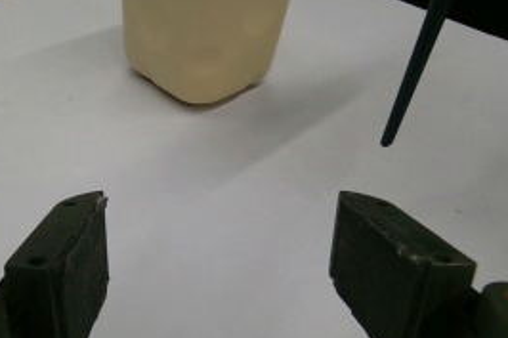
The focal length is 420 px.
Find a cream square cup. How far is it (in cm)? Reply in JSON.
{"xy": [205, 42], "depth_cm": 23.3}
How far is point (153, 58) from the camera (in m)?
0.259
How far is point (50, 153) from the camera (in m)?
0.230
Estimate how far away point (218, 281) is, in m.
0.185
